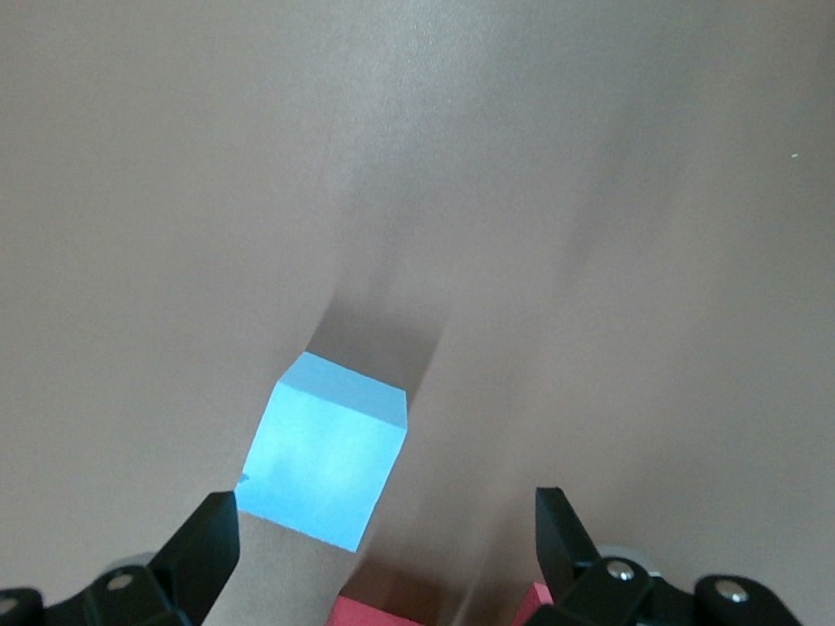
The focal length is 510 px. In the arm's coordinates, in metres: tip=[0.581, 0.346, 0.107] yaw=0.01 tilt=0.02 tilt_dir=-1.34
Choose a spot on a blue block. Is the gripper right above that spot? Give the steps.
Blue block: pixel (332, 431)
Where the gripper would land: (393, 436)
Gap right in the picture ≈ -0.026 m
Gap up in the picture ≈ 0.003 m
Picture right, in the arm's axes = (cos(yaw), sin(yaw)) = (cos(0.01), sin(0.01)) = (1.000, 0.010)
Picture up, in the arm's axes = (-sin(yaw), cos(yaw)) = (-0.010, 1.000)
Move = gap right · picture right + gap up · picture up = -0.026 · (1.000, 0.010) + 0.003 · (-0.010, 1.000) = (-0.026, 0.003) m
New position = tip + move = (0.581, 0.346) + (-0.026, 0.003) = (0.555, 0.349) m
Length of the move = √((-0.026)² + 0.003²) = 0.026 m
Lined up (within 0.02 m)? 0.026 ≥ 0.02, so no
